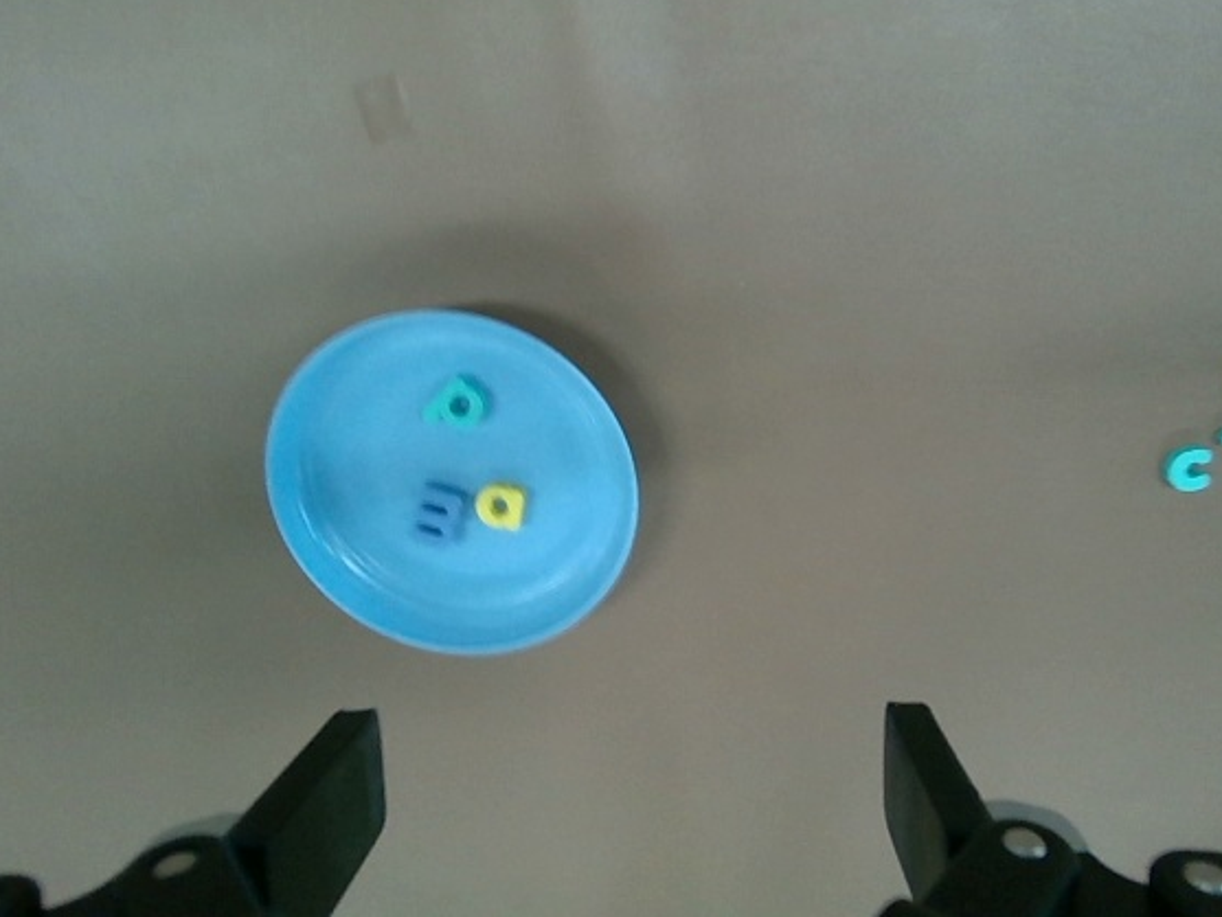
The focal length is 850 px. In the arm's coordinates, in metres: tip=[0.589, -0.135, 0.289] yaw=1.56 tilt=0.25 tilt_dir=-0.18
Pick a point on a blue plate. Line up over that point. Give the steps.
Blue plate: pixel (453, 490)
Where the gripper would land: (693, 332)
Error right in the image ~ -0.133 m
Error up in the image ~ -0.084 m
Image right, in the arm's axes = (cos(yaw), sin(yaw)) = (cos(1.56), sin(1.56)) = (0.011, 1.000)
Image up, in the arm's axes = (-sin(yaw), cos(yaw)) = (-1.000, 0.011)
Move = error right * image right + error up * image up = -0.133 * (0.011, 1.000) + (-0.084) * (-1.000, 0.011) = (0.083, -0.134) m
Goal = tip + move = (0.589, -0.135) + (0.083, -0.134) = (0.672, -0.269) m
Length of the move = sqrt(0.083**2 + (-0.134)**2) = 0.158 m
Lined up already (within 0.02 m)? 0.158 >= 0.02, so no
